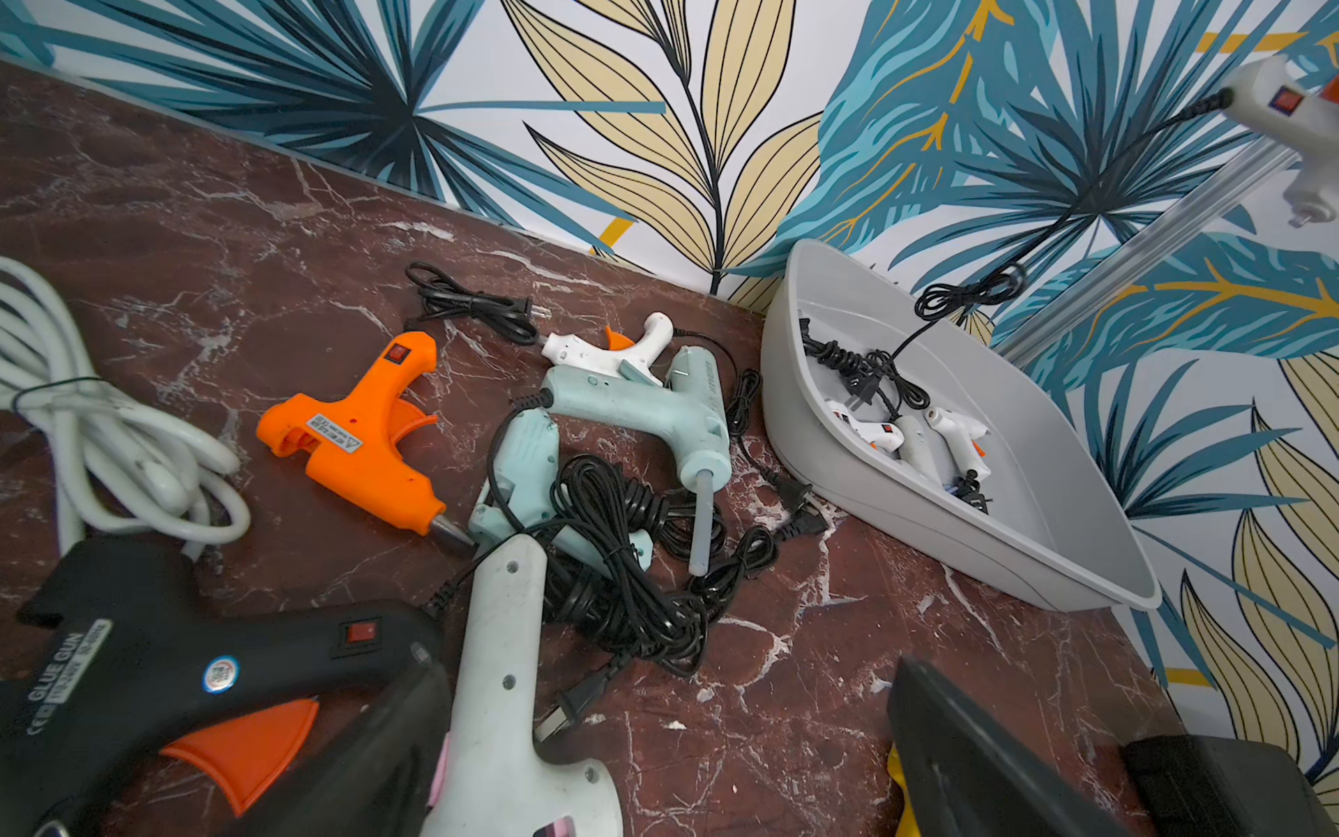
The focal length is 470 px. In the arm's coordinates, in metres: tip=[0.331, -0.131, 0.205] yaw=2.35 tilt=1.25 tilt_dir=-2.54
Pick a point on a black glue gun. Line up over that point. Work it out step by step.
Black glue gun: at (150, 669)
Where the gripper would land: (491, 779)
Gap right in the picture: about -0.128 m
Gap up in the picture: about 0.024 m
Picture right, in the arm's axes = (cos(yaw), sin(yaw)) = (cos(2.35), sin(2.35)) = (-0.703, 0.711)
Picture up, in the arm's axes = (-sin(yaw), cos(yaw)) = (-0.711, -0.703)
Move = gap right * picture right + gap up * picture up = -0.128 * (-0.703, 0.711) + 0.024 * (-0.711, -0.703) = (0.073, -0.108) m
Target = tip + move = (0.331, -0.131) + (0.073, -0.108) = (0.404, -0.239) m
Length of the move = sqrt(0.073^2 + (-0.108)^2) = 0.130 m
Lined up before the move (within 0.02 m)? 0.130 >= 0.02, so no
